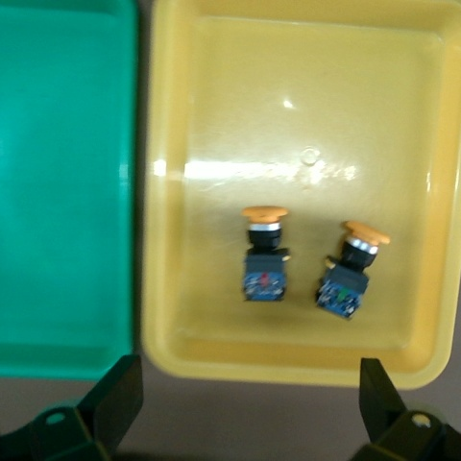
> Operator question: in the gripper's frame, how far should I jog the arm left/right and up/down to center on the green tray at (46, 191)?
Left by 19.3 cm / up by 7.6 cm
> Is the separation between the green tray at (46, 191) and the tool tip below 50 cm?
Yes
